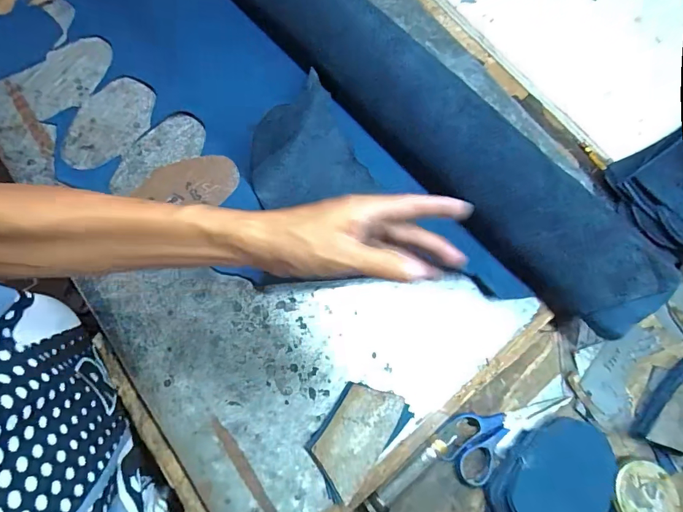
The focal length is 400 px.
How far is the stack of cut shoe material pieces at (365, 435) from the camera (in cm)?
43.5
